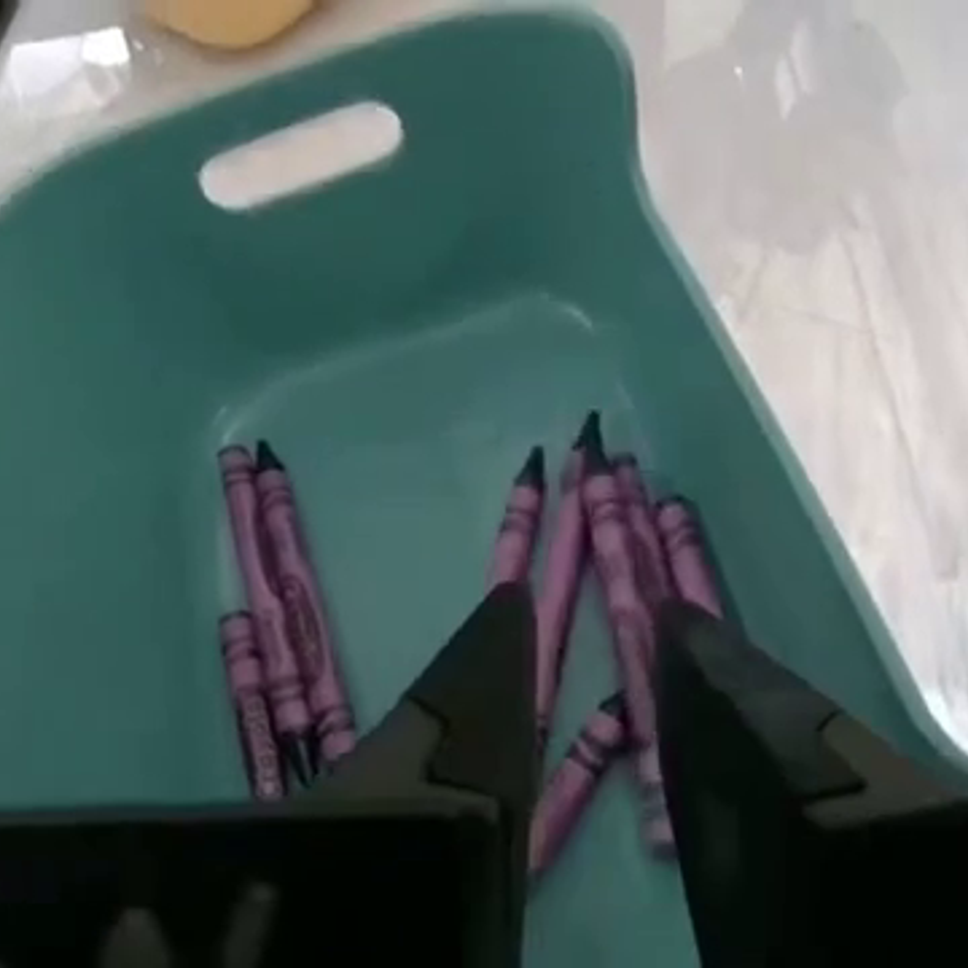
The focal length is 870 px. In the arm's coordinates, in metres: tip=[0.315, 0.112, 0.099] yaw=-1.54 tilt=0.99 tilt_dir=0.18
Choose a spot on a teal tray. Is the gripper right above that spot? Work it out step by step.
Teal tray: pixel (76, 404)
Spot straight below the gripper: (650, 810)
Gap right in the picture ≈ -0.118 m
Gap up in the picture ≈ 0.082 m
Picture right, in the arm's axes = (cos(yaw), sin(yaw)) = (cos(-1.54), sin(-1.54)) = (0.031, -1.000)
Picture up, in the arm's axes = (-sin(yaw), cos(yaw)) = (1.000, 0.031)
Move = gap right · picture right + gap up · picture up = -0.118 · (0.031, -1.000) + 0.082 · (1.000, 0.031) = (0.078, 0.121) m
Goal = tip + move = (0.315, 0.112) + (0.078, 0.121) = (0.393, 0.233) m
Length of the move = √(0.078² + 0.121²) = 0.144 m
Lined up (within 0.02 m)? 0.144 ≥ 0.02, so no
